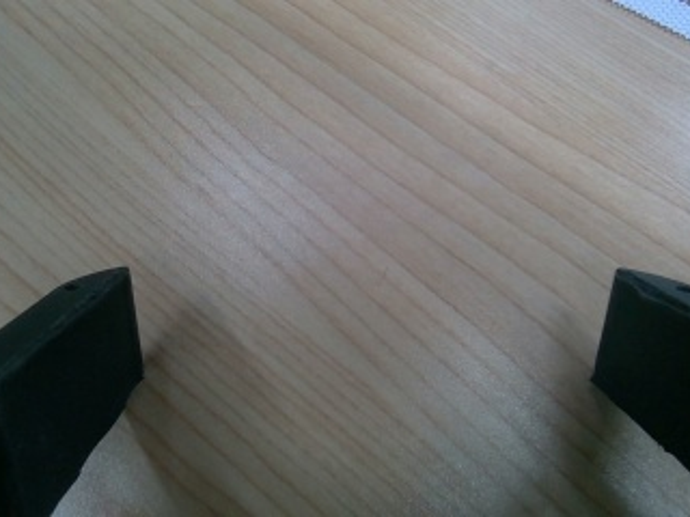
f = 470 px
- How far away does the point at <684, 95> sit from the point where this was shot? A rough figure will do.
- 13 cm
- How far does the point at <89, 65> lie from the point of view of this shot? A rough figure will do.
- 13 cm
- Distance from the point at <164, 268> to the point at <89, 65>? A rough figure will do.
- 7 cm
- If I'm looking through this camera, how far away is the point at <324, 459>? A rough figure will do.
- 9 cm
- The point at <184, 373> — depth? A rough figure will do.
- 10 cm
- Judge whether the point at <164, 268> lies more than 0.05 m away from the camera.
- Yes
